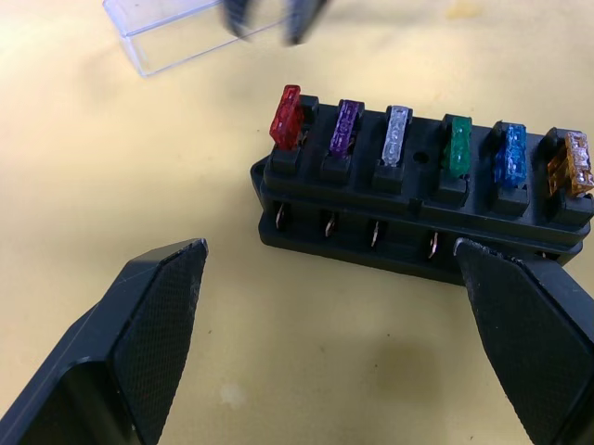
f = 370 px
Point (533, 249) is at a depth of 101mm.
The 3D distance between point (321, 329) and point (170, 69) comes to 152mm.
By my estimate, point (460, 120) is 108mm from the camera.
